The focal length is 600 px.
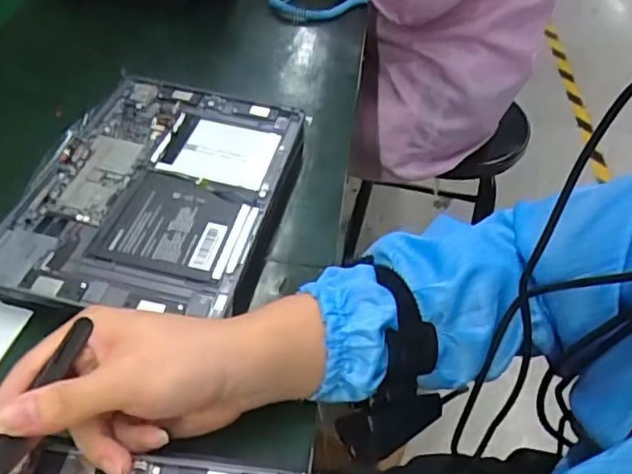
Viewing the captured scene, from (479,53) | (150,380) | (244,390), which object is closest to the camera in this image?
(150,380)

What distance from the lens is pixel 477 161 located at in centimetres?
105.3

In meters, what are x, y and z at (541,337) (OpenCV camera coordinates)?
(0.146, 0.065, 0.390)

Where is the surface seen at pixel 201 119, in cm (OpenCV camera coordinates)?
(-9.7, -9.9, 50.5)

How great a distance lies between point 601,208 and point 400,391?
16.1 centimetres

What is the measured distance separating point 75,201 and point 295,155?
178mm

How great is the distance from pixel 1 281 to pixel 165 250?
0.101 meters

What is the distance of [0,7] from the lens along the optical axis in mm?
693

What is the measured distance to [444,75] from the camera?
0.925 m

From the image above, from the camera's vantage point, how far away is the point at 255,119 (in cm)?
52.1

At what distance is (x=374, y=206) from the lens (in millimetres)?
1540

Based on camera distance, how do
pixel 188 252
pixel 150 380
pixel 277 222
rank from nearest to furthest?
pixel 150 380
pixel 188 252
pixel 277 222

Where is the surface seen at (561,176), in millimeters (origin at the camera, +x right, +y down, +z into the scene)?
(825, -204, 2020)

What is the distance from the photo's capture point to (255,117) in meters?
0.522

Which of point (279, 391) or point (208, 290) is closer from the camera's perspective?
point (279, 391)

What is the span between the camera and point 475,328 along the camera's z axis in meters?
0.370

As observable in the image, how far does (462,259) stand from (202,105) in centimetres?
28.4

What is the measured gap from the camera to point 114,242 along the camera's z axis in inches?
16.02

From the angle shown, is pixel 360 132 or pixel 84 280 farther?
pixel 360 132

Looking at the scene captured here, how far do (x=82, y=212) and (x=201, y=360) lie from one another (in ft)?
0.592

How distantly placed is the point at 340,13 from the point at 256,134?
1.038ft

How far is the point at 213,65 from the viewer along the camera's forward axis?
26.17 inches

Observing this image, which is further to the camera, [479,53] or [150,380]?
[479,53]
